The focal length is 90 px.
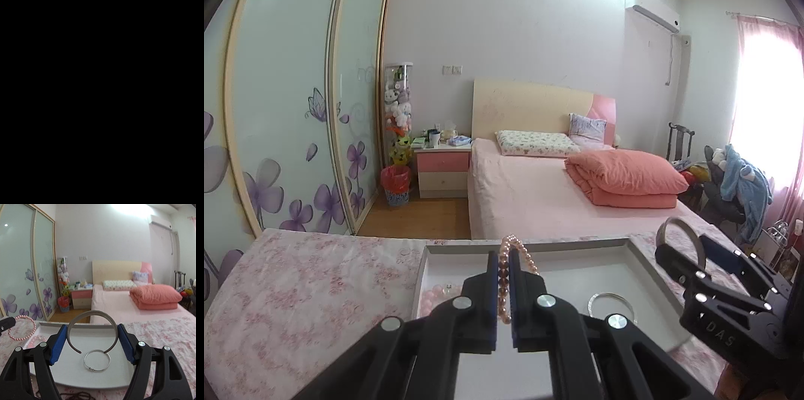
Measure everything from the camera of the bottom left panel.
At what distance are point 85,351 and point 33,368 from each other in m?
0.173

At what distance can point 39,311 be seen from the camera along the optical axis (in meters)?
1.415

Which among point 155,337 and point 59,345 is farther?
point 155,337

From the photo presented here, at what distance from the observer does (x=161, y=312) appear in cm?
96.6

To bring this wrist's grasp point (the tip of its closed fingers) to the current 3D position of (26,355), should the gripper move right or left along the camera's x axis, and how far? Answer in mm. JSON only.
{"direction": "left", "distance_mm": 55}

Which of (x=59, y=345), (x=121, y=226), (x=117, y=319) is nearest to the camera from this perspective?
(x=59, y=345)

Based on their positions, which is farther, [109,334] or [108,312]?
[108,312]

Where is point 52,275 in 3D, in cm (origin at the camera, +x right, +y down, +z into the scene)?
(-102.8, -59.7, 187.4)

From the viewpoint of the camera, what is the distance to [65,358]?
215 mm

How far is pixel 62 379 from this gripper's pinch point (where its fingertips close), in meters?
0.171

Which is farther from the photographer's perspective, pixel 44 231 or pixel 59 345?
pixel 44 231

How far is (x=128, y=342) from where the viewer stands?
7.8cm

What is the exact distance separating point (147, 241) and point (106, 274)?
147.7cm

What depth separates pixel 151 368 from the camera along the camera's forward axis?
0.167 m

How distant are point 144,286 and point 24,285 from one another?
1.750 metres

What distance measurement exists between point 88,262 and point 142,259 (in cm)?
135.7

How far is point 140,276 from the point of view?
193.9cm

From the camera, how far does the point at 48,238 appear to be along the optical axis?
1494 millimetres

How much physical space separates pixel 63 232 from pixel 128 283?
196.9 centimetres

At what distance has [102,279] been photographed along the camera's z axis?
2.098m

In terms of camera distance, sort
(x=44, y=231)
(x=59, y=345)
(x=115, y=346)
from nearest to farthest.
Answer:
(x=59, y=345)
(x=115, y=346)
(x=44, y=231)

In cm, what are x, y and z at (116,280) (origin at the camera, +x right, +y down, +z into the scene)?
(41.4, -47.7, 202.8)

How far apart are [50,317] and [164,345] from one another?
1.933m

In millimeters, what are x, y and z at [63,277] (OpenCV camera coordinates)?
(-766, -554, 1934)

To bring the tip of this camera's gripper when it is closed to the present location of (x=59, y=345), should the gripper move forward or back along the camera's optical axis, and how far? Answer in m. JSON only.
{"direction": "back", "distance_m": 0.048}

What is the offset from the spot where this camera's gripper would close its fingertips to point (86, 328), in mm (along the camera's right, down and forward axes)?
(-33, 58, 188)

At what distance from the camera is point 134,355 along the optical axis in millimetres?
63
